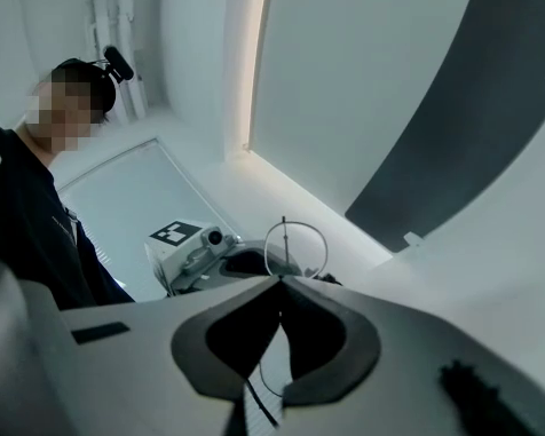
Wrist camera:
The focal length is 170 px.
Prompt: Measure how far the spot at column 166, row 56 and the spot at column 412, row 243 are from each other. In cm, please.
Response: 183.6cm

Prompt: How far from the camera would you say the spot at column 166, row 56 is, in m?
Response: 0.848m

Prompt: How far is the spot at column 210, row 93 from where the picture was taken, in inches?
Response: 28.8in

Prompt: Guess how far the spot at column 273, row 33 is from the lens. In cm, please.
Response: 44.5cm

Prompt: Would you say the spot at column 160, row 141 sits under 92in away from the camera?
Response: yes

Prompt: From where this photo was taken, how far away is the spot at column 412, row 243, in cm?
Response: 44.5cm

